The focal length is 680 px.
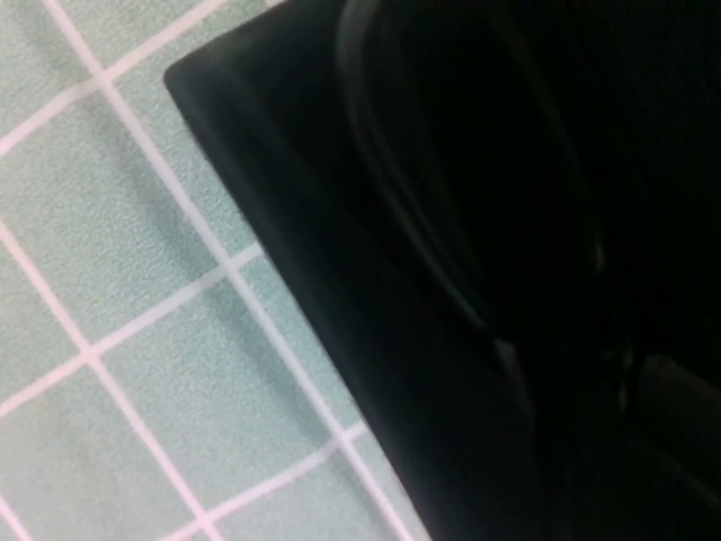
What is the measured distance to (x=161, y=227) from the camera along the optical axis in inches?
5.87

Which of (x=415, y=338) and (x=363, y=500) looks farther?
(x=363, y=500)

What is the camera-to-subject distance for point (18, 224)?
15.0 centimetres

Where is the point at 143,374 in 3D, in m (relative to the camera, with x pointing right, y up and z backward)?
(-0.047, -0.022, -0.155)

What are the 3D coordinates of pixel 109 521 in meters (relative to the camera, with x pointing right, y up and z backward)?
(-0.057, -0.057, -0.161)

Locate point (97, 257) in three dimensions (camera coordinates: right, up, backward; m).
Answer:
(-0.056, 0.005, -0.151)

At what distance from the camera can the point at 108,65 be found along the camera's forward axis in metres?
0.14

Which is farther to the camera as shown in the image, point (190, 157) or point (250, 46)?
point (190, 157)

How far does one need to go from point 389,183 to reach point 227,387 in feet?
0.23

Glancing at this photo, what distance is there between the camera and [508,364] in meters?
0.11

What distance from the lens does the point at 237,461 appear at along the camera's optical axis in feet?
0.52

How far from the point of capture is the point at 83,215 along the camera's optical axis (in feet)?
0.49

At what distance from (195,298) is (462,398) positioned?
6.8cm

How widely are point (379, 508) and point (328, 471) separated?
0.048ft

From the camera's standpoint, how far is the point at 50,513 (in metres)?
0.16

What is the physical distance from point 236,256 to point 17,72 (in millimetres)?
60

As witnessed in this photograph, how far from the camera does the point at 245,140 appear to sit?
104mm

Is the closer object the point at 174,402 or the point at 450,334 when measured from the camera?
the point at 450,334

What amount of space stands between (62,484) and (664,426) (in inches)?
5.12

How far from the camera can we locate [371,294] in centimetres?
10.8

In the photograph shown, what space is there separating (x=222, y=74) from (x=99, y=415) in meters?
0.09
